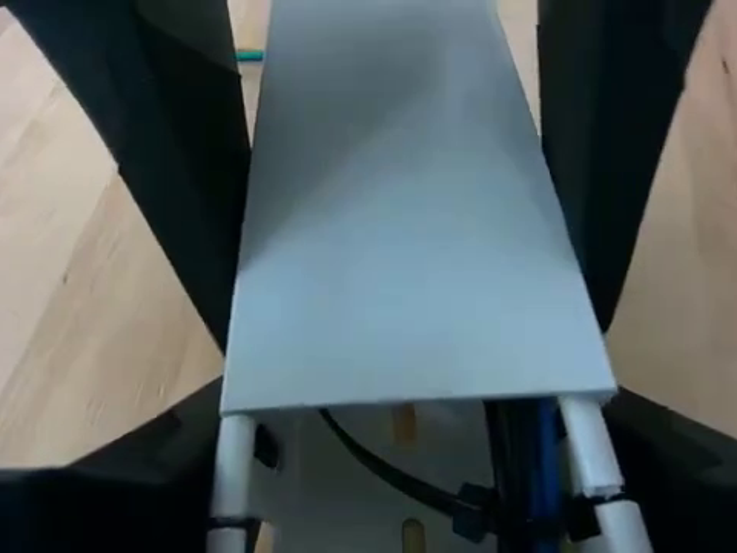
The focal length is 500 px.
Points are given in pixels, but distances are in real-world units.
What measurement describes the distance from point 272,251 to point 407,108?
39 millimetres

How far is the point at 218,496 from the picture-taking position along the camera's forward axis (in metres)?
0.063

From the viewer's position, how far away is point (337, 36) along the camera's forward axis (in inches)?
4.22

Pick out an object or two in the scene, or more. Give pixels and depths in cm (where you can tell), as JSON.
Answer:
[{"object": "flat white cover", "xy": [398, 231], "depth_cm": 8.1}, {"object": "thin dark strip", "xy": [384, 470]}, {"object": "uncovered stretch", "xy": [522, 460], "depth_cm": 8.1}]

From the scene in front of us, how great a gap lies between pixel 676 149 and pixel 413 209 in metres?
0.149

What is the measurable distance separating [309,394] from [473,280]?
0.030 m

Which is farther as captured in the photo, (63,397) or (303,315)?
(63,397)

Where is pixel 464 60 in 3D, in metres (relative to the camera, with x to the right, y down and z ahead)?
(0.019, -0.043, 0.101)

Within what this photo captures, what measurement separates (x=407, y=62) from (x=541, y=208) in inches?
1.69

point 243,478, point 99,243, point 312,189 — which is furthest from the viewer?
point 99,243

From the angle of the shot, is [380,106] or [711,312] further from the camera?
[711,312]

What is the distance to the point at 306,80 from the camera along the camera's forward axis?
0.329 ft

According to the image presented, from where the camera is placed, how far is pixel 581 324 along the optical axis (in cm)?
7.2

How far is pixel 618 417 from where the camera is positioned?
0.074 m

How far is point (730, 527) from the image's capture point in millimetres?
53

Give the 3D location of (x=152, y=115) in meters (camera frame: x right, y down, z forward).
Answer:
(-0.029, -0.022, 0.067)

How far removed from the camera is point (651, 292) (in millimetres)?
153

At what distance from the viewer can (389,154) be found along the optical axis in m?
0.089
